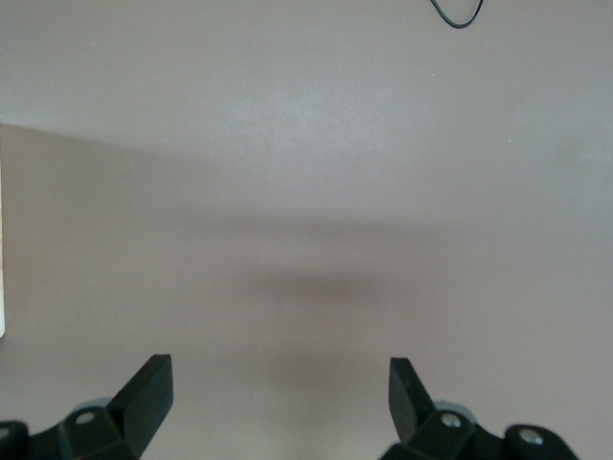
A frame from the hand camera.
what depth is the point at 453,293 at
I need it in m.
I'd estimate 0.589 m.
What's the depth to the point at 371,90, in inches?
21.1 in.
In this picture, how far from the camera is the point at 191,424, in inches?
It's roughly 24.5 in from the lens.
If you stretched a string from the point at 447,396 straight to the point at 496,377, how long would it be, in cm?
approx 10.8 cm
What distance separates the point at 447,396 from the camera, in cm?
It's roughly 68.5 cm from the lens.
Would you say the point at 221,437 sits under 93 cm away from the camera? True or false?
true
